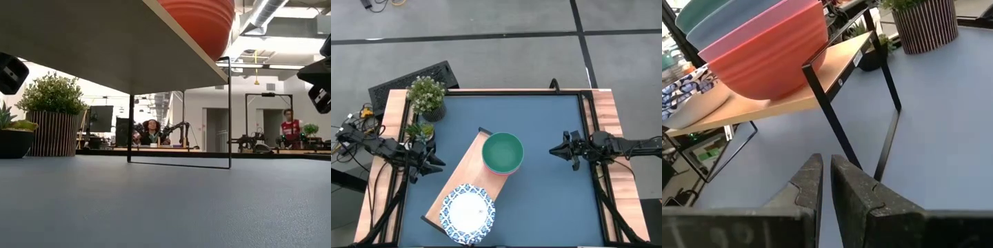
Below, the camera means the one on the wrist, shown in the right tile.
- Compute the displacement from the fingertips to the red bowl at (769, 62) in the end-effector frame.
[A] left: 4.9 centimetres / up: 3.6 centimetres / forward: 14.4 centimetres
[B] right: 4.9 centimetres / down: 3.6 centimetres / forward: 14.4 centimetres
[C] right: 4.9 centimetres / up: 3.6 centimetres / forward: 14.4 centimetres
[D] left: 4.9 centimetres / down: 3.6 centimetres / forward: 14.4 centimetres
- [A]
